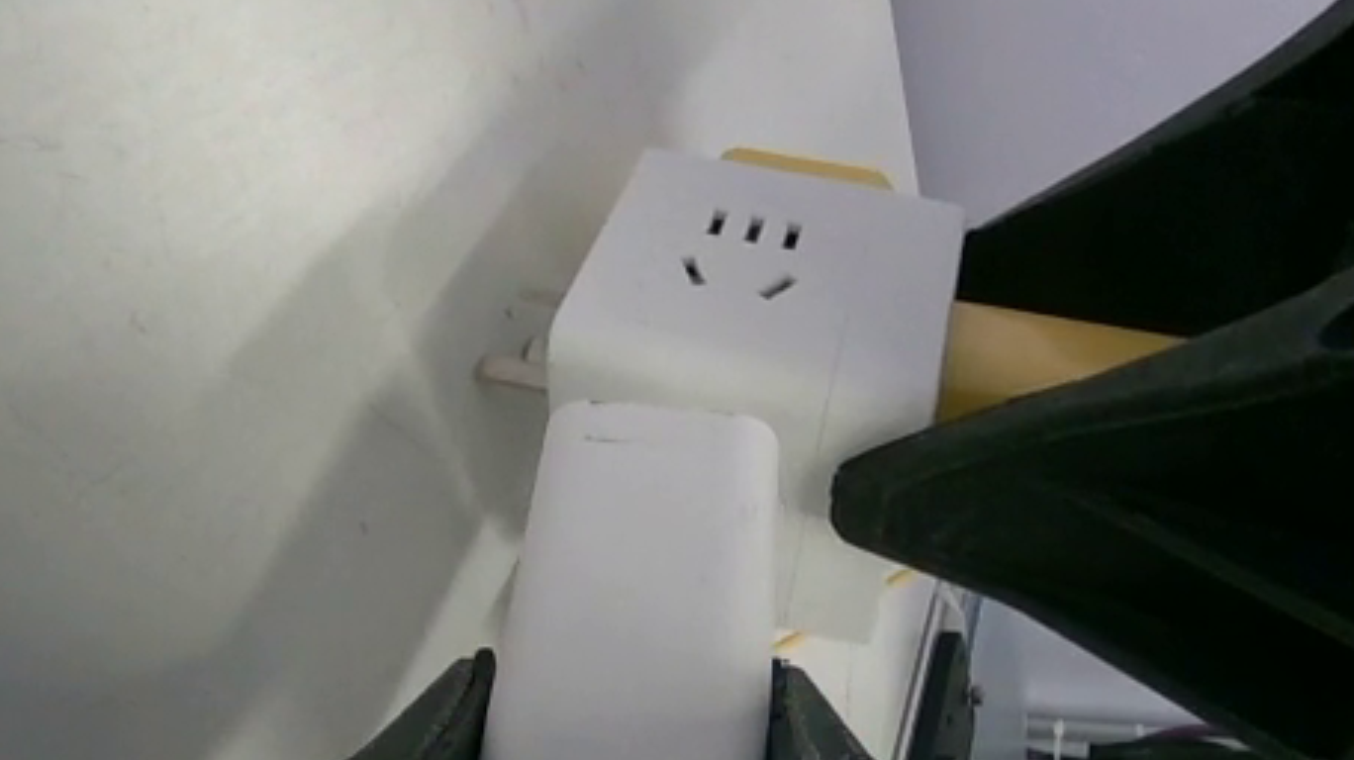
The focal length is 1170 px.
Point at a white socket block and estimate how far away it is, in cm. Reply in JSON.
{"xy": [622, 746], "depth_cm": 11.8}
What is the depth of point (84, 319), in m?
0.134
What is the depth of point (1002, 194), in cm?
60.9
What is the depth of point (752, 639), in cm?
12.9
